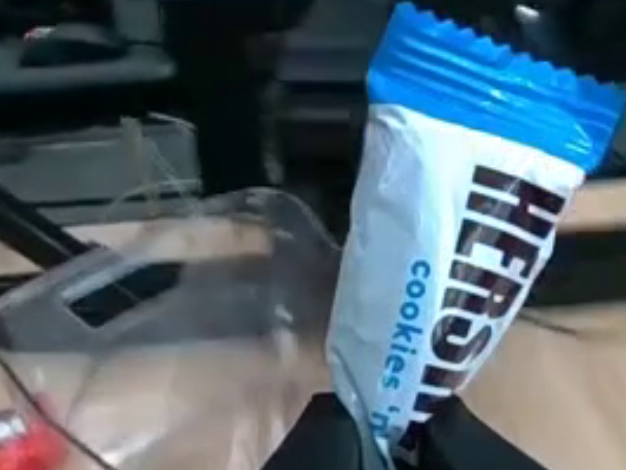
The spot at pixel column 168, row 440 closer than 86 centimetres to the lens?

Yes

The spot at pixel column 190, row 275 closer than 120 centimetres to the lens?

Yes

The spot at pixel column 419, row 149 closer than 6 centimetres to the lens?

No

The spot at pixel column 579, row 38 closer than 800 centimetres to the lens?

Yes

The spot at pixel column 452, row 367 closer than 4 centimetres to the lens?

No

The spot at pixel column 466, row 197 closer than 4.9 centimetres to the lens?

No

